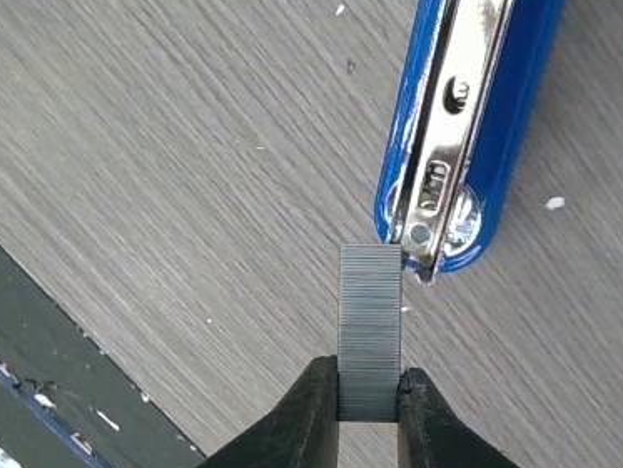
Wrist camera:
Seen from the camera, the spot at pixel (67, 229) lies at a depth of 259 mm.
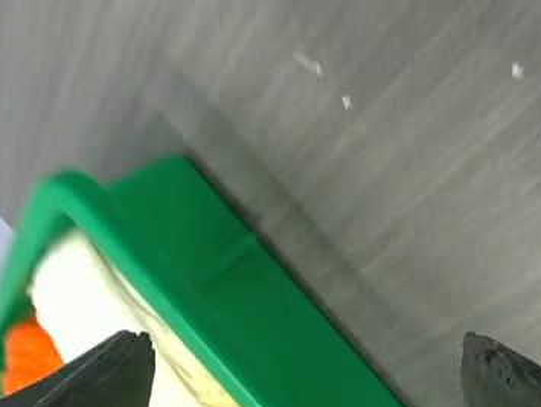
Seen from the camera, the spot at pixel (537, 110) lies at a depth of 163 mm.
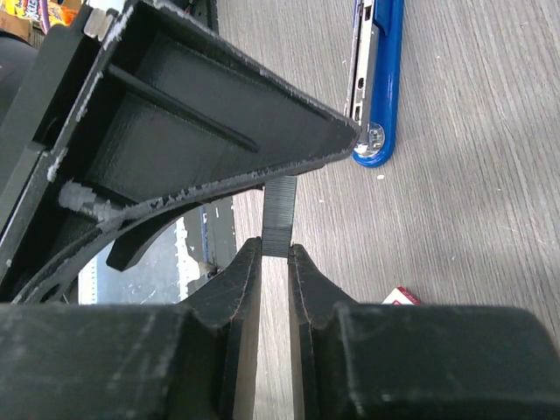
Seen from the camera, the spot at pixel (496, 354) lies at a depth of 31 mm.
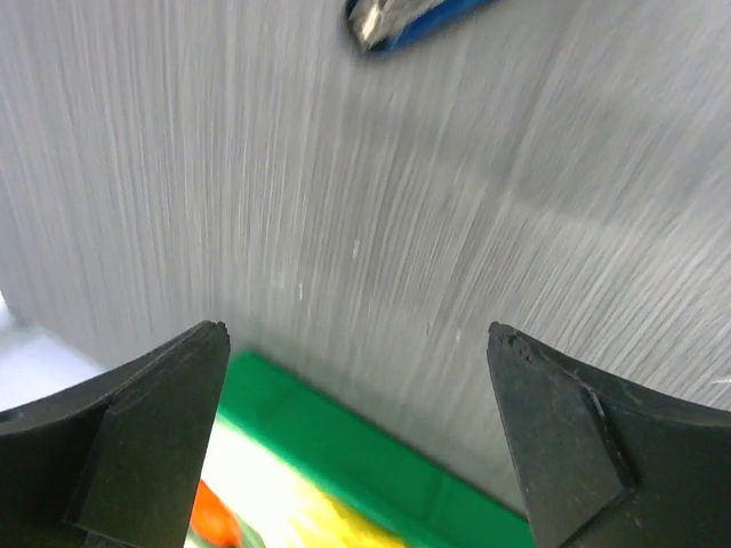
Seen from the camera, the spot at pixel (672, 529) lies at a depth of 66 mm.
